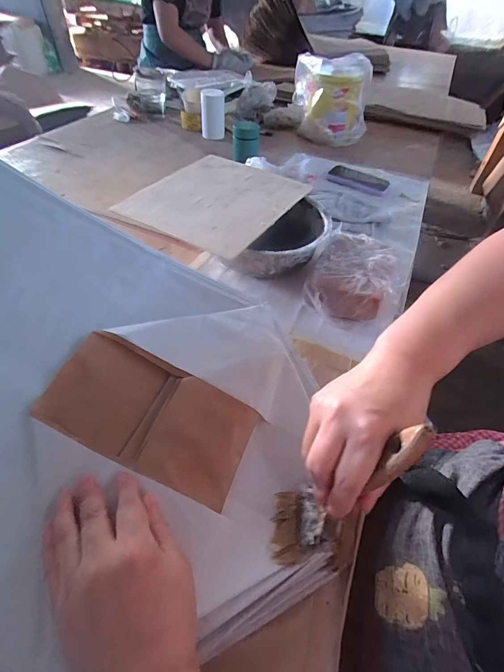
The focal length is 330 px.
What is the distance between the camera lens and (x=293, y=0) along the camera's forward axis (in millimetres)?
1703

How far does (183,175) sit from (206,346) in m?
0.42

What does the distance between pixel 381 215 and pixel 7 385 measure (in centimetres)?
68.5

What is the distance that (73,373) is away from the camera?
0.30m

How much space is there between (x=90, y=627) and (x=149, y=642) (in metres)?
0.04

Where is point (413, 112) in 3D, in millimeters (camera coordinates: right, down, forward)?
(560, -774, 1131)

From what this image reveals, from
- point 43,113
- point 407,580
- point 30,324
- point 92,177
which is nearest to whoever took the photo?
point 407,580

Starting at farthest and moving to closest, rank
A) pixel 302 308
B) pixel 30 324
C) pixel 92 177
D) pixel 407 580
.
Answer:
1. pixel 92 177
2. pixel 302 308
3. pixel 30 324
4. pixel 407 580

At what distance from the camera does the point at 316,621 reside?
26.5 cm

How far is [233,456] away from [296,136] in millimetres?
1016

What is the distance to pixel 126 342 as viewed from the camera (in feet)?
1.04

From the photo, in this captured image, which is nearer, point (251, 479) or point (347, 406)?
point (347, 406)

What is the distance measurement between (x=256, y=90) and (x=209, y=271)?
0.85 metres

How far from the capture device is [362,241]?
21.51 inches

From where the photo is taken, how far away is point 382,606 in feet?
0.89

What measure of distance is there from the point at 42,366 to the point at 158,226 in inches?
10.77

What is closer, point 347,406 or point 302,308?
point 347,406

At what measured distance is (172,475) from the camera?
0.907 ft

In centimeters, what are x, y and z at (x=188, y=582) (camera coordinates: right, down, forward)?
(-4.1, 15.9, 21.1)

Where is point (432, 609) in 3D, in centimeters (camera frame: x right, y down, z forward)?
(12.8, 19.4, 23.2)

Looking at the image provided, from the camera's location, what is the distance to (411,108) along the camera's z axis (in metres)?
1.16

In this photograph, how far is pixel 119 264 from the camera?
0.39 metres

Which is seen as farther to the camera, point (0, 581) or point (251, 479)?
point (251, 479)
